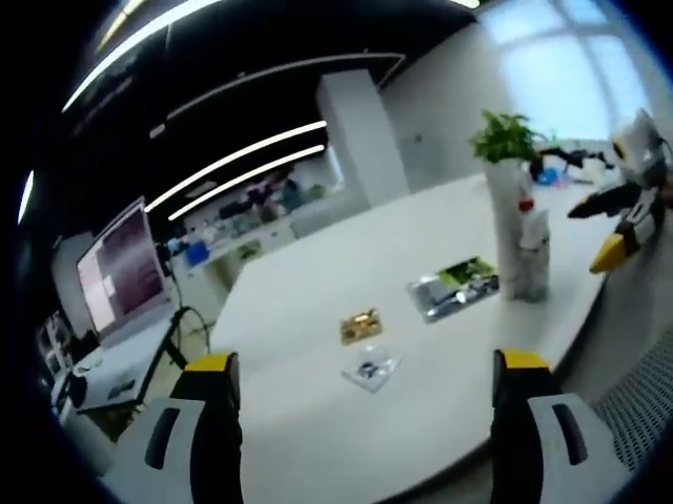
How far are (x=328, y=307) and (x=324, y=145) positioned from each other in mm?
5020

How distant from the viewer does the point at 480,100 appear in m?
1.76

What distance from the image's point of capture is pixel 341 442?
16.8cm

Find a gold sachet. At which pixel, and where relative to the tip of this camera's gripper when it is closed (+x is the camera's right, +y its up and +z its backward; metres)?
(359, 326), offset (0.001, -0.057, -0.220)

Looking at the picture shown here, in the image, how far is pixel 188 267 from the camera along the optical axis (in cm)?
214.2

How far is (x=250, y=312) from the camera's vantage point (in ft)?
1.71

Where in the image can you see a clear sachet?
(370, 368)

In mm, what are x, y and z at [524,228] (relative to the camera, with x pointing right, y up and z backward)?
(200, 37, -217)

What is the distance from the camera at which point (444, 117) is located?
233.7cm

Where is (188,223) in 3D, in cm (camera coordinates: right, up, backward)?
(-403.5, 83.4, -408.0)

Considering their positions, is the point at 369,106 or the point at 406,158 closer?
the point at 369,106

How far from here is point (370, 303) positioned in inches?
15.48

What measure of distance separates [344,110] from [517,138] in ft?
7.61

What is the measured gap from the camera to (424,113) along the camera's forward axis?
2591 millimetres

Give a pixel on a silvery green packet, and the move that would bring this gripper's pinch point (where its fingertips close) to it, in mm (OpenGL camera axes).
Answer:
(454,287), offset (158, 3, -218)

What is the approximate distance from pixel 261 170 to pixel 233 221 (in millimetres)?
1258

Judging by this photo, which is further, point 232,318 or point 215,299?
point 215,299

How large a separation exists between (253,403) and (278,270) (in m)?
0.58

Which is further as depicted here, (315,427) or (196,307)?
(196,307)

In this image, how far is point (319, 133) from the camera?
4471 millimetres
